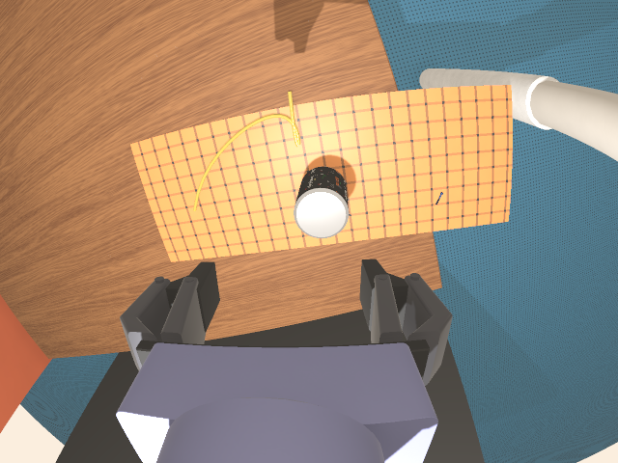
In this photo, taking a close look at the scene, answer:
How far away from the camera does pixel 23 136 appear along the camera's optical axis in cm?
53.0

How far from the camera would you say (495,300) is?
1.493 metres

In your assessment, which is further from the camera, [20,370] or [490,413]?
[490,413]

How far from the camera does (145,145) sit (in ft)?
1.743

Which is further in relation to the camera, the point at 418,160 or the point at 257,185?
the point at 257,185

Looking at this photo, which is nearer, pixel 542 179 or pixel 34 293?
pixel 34 293

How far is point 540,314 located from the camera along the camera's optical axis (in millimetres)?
1526

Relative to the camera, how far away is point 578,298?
57.70 inches

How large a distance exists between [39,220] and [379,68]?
78.4cm

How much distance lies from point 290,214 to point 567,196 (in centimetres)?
136.5

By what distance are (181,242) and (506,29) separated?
1285 mm

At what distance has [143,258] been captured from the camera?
64.1 centimetres

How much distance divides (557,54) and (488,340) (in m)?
1.456

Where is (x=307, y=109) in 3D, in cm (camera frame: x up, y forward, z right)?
(18.5, 49.2, -0.2)

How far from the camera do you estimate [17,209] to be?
2.015ft

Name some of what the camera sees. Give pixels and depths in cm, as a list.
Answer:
- can [322, 203]: 44.2 cm

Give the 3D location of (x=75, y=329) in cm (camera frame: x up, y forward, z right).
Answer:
(-27.8, 77.9, -66.0)

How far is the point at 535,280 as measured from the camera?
4.682 ft
